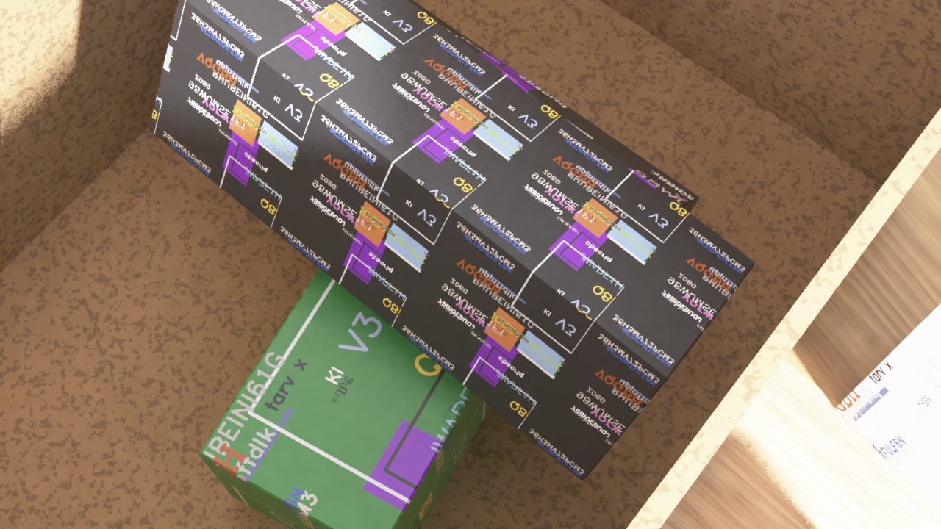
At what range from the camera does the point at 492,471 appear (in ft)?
1.73

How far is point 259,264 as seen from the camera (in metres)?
0.56

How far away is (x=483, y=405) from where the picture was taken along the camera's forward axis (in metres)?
0.51

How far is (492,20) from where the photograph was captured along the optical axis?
61.1 centimetres

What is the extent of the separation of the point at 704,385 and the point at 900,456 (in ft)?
0.28

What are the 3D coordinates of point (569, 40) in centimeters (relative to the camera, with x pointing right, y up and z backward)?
(4.8, 10.9, -60.7)

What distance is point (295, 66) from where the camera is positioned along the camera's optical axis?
419 mm

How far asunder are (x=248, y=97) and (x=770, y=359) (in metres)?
0.20

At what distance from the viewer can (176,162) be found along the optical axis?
1.904 ft

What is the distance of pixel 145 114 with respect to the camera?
57.9 cm

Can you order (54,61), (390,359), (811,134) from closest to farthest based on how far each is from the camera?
(390,359), (54,61), (811,134)

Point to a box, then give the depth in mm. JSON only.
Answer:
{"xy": [449, 206], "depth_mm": 403}

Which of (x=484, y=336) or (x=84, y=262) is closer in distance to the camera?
(x=484, y=336)

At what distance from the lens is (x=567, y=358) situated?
0.41 meters

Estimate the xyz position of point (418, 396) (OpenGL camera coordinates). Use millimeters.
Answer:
(-19, -49, -463)

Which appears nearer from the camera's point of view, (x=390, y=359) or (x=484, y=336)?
(x=484, y=336)

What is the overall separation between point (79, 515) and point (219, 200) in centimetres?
15.1

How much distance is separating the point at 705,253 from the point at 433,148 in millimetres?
101
